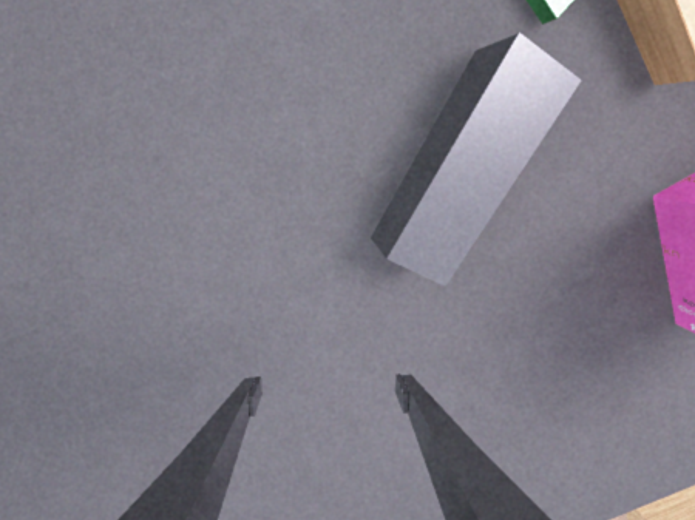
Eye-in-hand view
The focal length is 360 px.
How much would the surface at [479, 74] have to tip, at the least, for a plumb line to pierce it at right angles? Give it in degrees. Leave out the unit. 90
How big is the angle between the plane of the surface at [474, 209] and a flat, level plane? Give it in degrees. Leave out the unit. 0
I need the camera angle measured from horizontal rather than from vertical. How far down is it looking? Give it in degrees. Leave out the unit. 68
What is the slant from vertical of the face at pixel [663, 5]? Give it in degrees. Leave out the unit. 0
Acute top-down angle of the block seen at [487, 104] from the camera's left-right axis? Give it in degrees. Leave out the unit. 62
